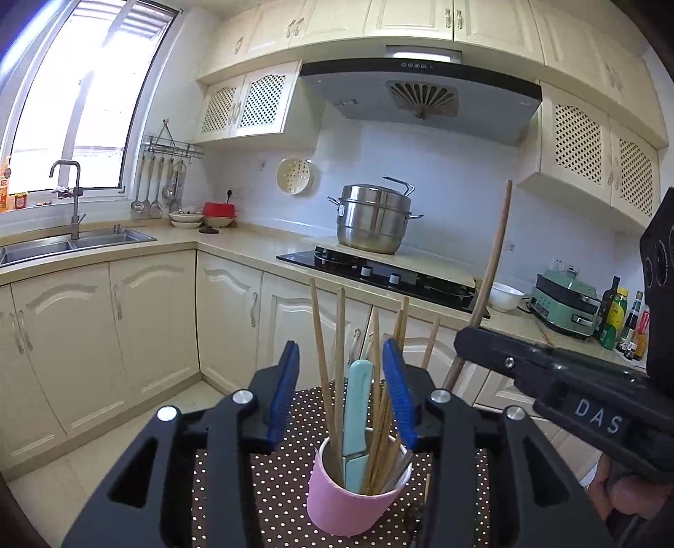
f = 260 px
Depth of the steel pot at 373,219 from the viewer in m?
Maybe 0.890 metres.

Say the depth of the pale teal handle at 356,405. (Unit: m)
About 0.206 metres from the camera.

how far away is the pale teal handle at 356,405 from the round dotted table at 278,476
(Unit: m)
Somewhere around 0.146 metres.

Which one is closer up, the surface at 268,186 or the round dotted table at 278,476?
It looks like the round dotted table at 278,476 is nearer.

